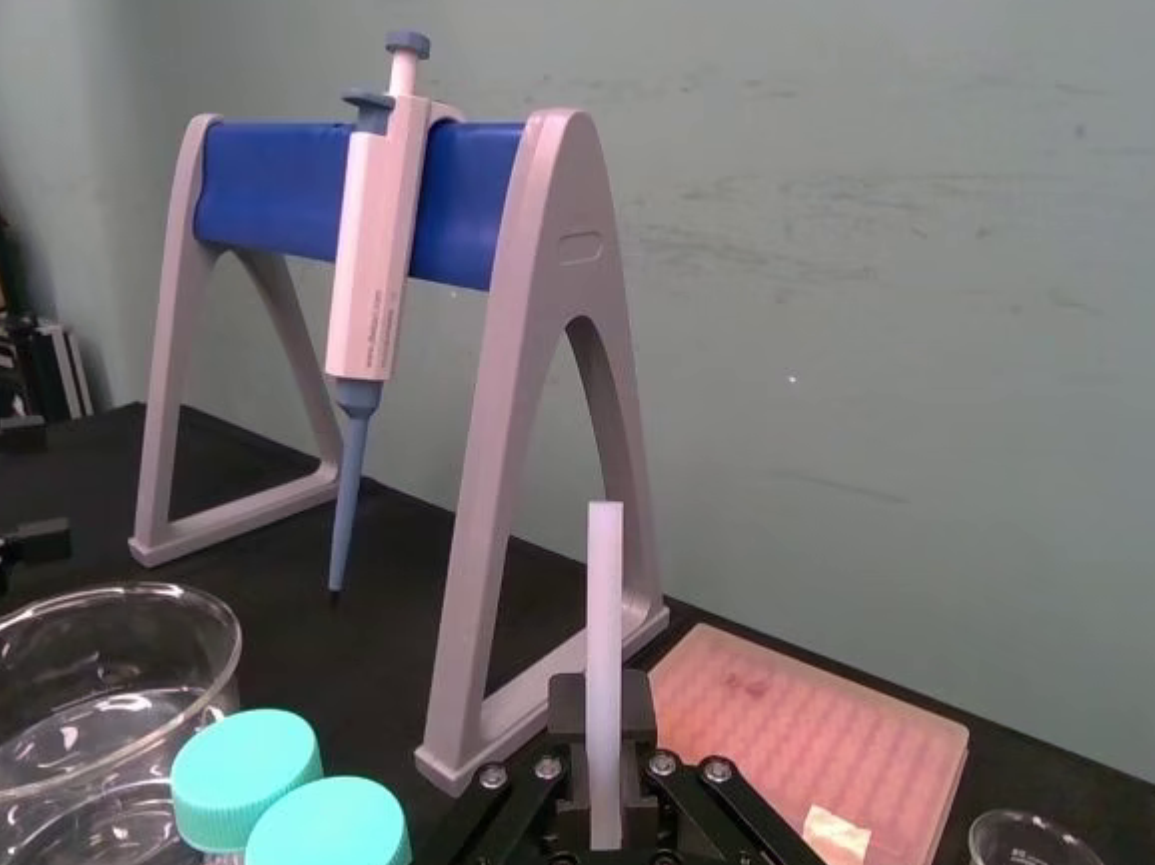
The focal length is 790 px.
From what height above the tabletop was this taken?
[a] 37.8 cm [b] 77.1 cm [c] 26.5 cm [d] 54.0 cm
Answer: [c] 26.5 cm
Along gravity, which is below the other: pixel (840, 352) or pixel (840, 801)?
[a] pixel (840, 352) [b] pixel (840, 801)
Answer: [b] pixel (840, 801)
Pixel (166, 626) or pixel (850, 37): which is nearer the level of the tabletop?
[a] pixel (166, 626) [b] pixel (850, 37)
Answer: [a] pixel (166, 626)
